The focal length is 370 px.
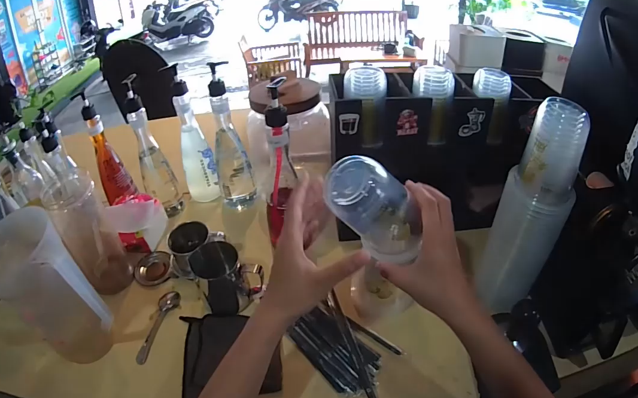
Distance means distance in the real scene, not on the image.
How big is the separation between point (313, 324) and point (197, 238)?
235 millimetres

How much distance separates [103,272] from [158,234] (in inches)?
4.99

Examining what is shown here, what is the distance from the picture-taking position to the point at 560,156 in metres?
0.341

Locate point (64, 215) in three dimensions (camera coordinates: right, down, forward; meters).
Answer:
(-0.386, 0.022, 0.460)

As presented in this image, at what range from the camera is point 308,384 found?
43.1 cm

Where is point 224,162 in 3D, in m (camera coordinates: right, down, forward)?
(-0.168, -0.065, 0.638)

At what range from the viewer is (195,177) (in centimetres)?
67.8

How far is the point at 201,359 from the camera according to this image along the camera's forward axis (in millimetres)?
447

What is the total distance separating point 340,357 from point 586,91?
23.24 inches

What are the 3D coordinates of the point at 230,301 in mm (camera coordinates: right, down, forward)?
(-132, 151, 517)

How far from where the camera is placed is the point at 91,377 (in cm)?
41.8

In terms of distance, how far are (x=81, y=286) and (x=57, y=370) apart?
207 millimetres

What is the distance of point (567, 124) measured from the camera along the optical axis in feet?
1.083

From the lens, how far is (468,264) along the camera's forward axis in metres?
0.609

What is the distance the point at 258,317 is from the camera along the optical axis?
337mm

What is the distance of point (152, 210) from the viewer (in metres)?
0.610
